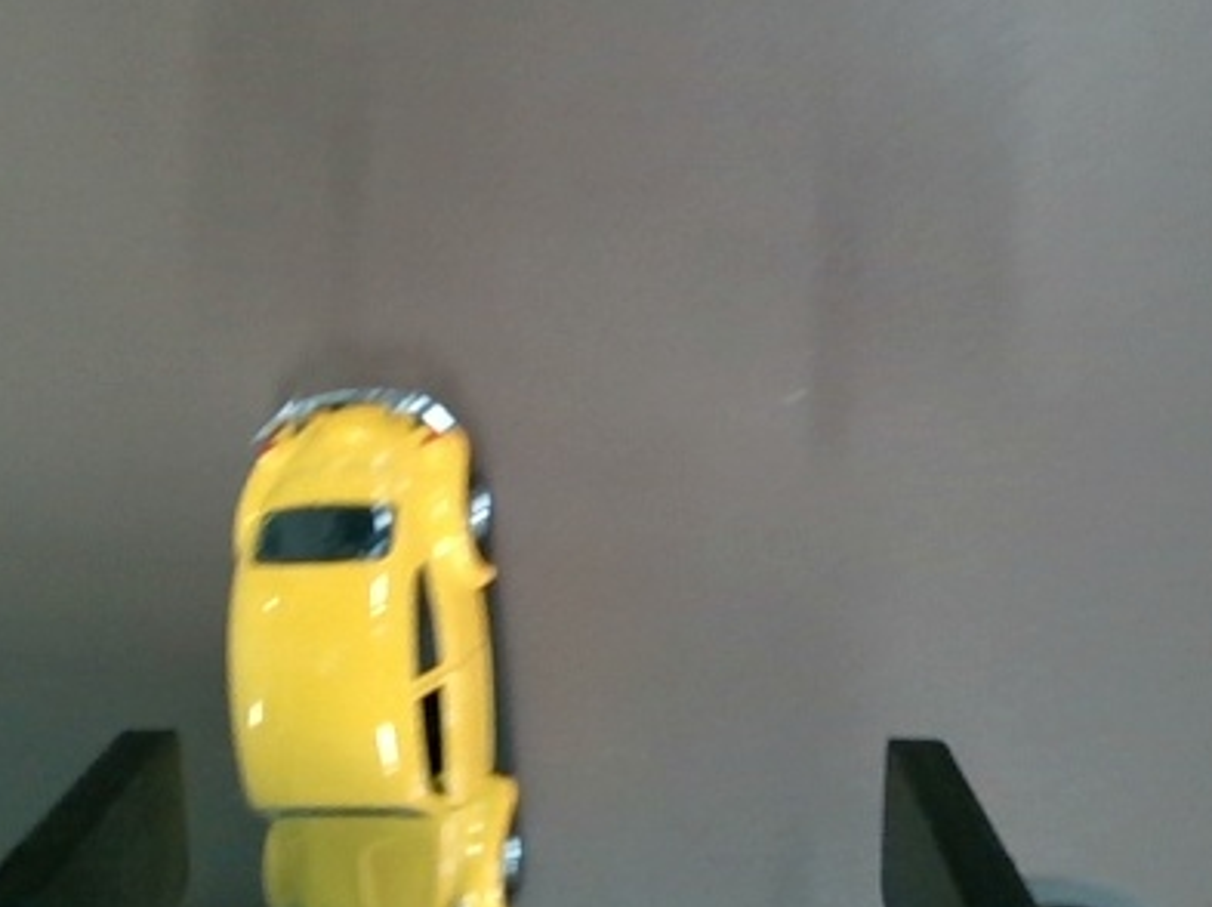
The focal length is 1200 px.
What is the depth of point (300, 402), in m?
0.24
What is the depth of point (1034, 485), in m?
0.22
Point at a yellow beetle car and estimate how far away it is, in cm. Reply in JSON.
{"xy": [359, 633], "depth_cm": 20.6}
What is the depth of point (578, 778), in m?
0.24
